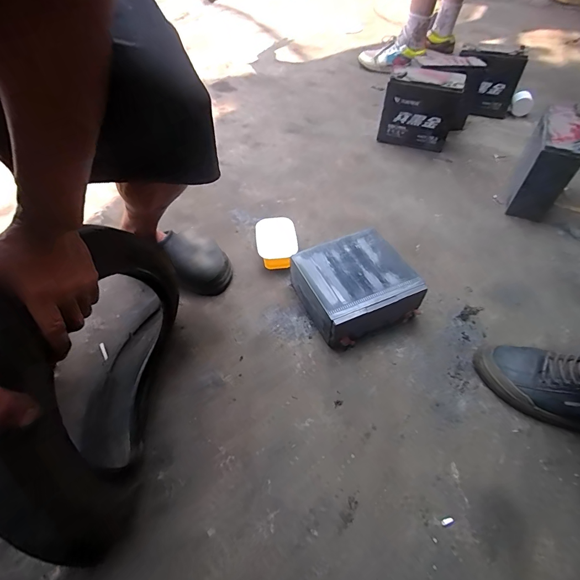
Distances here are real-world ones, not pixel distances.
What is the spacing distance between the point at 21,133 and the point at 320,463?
20.18 inches

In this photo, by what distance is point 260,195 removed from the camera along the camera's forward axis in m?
0.909

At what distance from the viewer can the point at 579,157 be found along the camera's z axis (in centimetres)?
72.1

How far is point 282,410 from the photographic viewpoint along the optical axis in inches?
22.15

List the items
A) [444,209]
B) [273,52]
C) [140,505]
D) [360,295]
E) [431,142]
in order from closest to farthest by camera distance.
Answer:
[140,505] → [360,295] → [444,209] → [431,142] → [273,52]

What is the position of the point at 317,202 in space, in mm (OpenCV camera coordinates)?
(69, -222, 916)

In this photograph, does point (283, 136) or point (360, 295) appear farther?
point (283, 136)

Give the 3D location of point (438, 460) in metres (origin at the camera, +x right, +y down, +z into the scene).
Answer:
(0.214, 0.245, 0.517)

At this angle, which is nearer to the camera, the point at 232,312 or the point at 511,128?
the point at 232,312

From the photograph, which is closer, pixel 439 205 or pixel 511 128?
pixel 439 205

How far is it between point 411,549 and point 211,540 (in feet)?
0.832

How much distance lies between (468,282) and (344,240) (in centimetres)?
26.6

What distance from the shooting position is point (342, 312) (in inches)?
22.93

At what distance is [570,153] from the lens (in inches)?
28.60

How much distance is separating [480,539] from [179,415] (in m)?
0.443

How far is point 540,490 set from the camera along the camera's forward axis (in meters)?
0.489

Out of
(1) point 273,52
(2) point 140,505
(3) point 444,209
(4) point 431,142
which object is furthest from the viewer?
(1) point 273,52

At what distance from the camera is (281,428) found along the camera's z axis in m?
0.546

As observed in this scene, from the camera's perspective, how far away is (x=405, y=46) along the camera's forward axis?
1.289 m

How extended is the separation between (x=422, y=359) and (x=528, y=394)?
0.156 metres

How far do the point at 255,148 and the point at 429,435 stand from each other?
86.6 cm

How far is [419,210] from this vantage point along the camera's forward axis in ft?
2.854

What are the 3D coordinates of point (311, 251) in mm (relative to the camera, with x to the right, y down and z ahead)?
(41, -72, 677)
